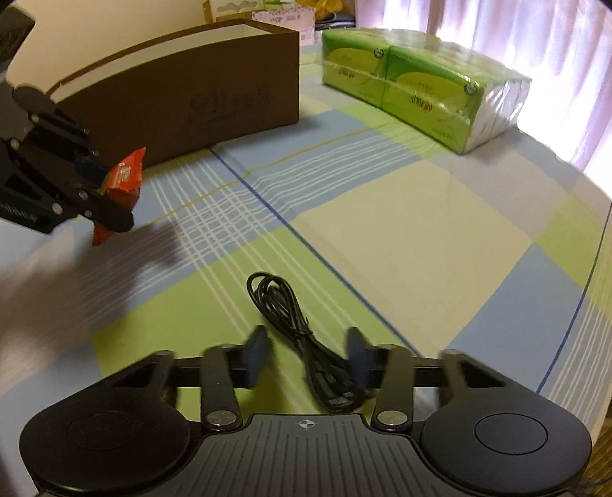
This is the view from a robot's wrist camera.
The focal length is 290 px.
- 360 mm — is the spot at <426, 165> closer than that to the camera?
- yep
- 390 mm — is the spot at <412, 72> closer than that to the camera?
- yep
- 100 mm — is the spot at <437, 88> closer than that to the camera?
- nope
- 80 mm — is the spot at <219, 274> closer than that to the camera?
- nope
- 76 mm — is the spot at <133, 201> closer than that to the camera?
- nope
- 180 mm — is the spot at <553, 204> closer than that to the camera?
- nope
